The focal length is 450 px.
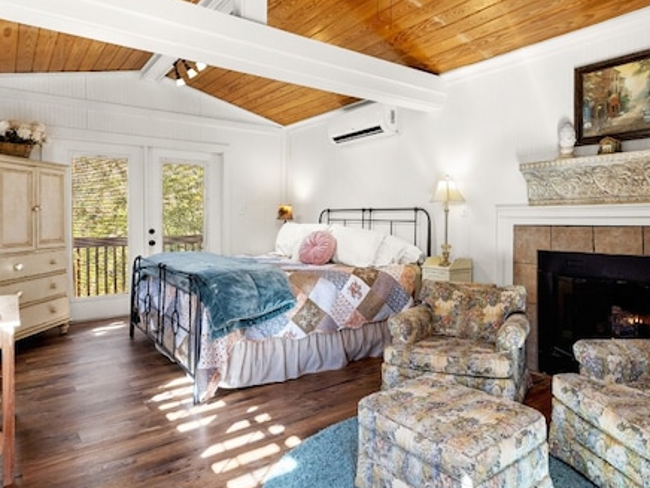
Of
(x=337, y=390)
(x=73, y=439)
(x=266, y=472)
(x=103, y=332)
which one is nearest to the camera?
(x=266, y=472)

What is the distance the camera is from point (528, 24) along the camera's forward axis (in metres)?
3.03

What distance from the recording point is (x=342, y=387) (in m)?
3.25

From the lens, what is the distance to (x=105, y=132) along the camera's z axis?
17.8 feet

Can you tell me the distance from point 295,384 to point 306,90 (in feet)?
11.1

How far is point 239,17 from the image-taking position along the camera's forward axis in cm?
299

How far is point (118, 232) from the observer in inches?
222

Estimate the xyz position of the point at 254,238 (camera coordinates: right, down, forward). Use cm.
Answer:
(-97, -9, 651)

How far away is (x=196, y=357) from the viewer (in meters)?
3.11

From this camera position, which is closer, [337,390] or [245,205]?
[337,390]

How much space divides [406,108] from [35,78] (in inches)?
154

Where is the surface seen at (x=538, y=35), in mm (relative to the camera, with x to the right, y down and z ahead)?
(1577, -1536, 3126)

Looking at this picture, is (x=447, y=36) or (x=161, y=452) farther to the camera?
(x=447, y=36)

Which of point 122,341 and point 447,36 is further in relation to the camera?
point 122,341

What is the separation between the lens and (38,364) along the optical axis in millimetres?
3906

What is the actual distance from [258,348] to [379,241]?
165cm

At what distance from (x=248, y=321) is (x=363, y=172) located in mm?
2644

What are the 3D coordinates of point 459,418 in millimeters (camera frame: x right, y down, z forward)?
(531, 679, 1728)

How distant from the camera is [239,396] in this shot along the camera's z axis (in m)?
3.15

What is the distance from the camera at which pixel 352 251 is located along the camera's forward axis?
4.47 meters

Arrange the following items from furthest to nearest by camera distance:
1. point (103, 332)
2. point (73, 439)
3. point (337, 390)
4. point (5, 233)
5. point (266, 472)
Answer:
point (103, 332) > point (5, 233) > point (337, 390) > point (73, 439) > point (266, 472)

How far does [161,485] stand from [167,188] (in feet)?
14.4

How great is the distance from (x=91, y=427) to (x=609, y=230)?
137 inches
